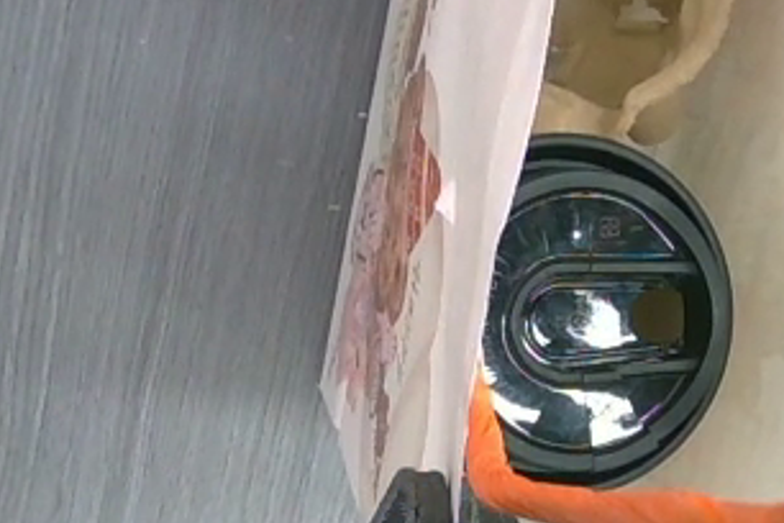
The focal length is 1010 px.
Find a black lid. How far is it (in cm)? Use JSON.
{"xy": [608, 324], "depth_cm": 23.8}
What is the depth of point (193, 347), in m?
0.37
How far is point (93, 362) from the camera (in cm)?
36.0
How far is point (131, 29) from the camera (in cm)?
34.2
